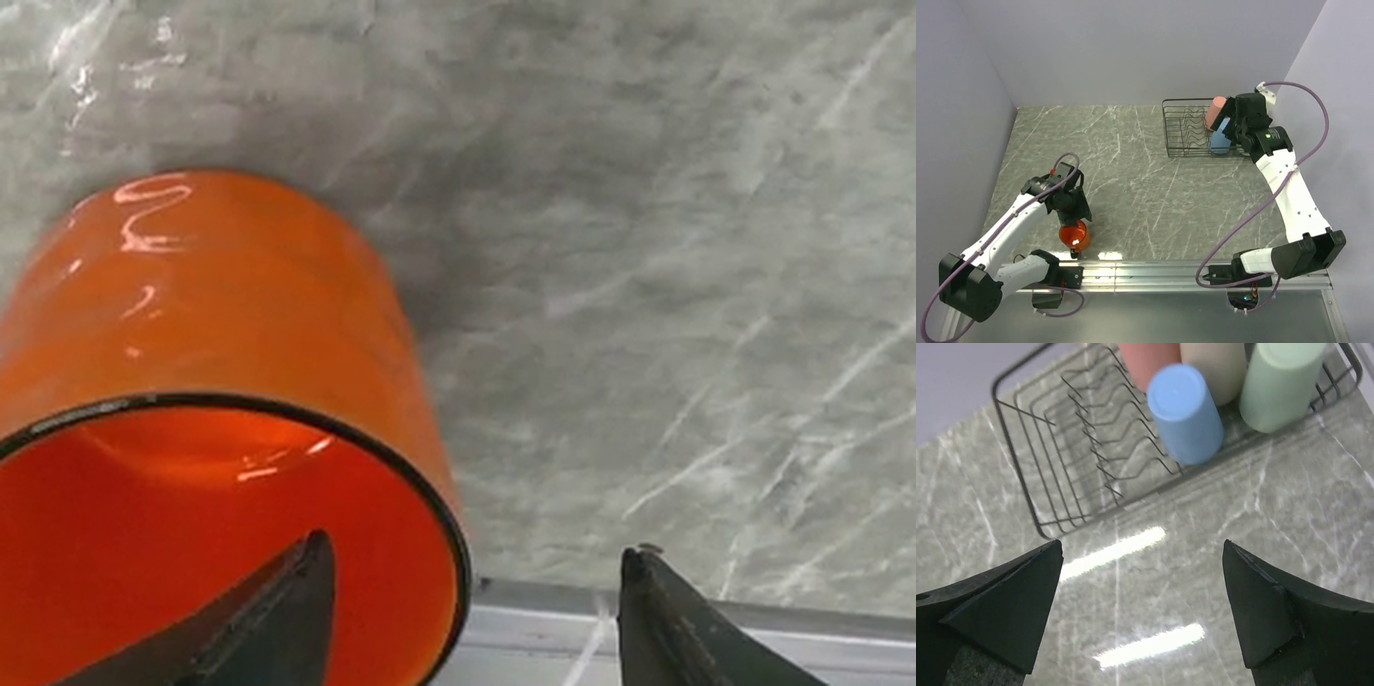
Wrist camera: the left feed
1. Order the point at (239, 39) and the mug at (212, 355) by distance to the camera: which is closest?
the mug at (212, 355)
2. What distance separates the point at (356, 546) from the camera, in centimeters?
about 20.7 centimeters
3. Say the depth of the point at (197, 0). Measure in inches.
about 7.4 inches
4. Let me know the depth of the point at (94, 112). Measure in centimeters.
about 19.7 centimeters
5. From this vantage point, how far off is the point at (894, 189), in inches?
about 9.2 inches
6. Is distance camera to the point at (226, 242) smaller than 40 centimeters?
yep
